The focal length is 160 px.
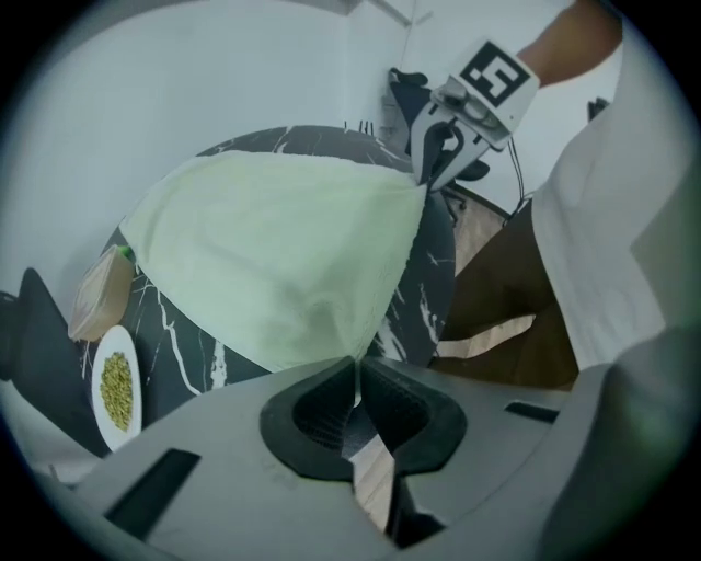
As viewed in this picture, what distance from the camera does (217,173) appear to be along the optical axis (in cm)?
21.7

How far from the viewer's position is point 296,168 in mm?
225

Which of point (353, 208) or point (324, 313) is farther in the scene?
point (353, 208)

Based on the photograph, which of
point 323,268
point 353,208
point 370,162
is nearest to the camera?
point 323,268

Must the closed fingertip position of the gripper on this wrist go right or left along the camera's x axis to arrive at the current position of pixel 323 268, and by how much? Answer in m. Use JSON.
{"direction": "left", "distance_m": 0.034}

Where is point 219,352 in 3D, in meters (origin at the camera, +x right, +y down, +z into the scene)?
(-0.109, 0.060, 0.107)

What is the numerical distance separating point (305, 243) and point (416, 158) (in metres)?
0.187

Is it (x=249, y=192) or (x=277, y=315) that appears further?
(x=249, y=192)

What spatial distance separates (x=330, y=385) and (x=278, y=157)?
351 mm

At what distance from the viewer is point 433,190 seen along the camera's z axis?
197mm

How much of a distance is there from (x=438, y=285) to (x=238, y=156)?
0.420 metres

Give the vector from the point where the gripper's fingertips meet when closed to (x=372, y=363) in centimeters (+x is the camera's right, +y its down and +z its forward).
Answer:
(0.5, 0.1, -1.1)

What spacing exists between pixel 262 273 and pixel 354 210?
0.116m

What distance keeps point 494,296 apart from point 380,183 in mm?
314

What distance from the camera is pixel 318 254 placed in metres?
0.149

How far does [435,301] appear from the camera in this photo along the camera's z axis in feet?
0.450

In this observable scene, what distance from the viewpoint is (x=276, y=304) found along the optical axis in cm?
13.1

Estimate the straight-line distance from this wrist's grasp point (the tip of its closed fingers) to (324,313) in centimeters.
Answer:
4.4

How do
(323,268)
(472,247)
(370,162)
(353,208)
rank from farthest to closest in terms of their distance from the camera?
(472,247), (370,162), (353,208), (323,268)

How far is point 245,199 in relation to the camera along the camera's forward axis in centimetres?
18.5

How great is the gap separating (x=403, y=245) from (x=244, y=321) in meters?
0.163

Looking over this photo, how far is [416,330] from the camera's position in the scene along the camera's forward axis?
12.5 cm

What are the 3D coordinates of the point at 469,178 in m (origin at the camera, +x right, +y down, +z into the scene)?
(0.755, -0.653, 0.843)

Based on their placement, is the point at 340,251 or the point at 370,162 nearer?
the point at 340,251

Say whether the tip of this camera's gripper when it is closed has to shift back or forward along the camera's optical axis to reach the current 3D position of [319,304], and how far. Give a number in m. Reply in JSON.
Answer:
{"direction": "forward", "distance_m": 0.022}

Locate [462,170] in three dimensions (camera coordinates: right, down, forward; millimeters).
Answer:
(139, -137, 164)

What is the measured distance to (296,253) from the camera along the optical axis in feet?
0.490
